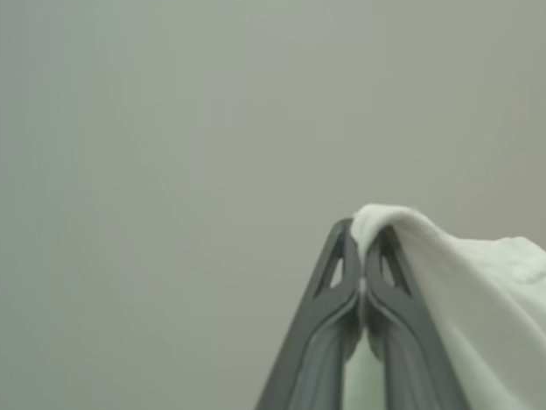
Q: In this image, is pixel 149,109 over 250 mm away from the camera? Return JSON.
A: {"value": true}
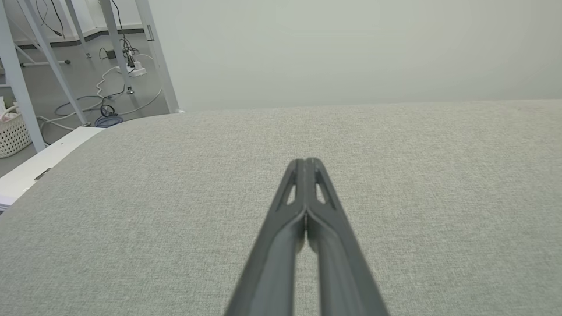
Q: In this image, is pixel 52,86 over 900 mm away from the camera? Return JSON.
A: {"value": true}
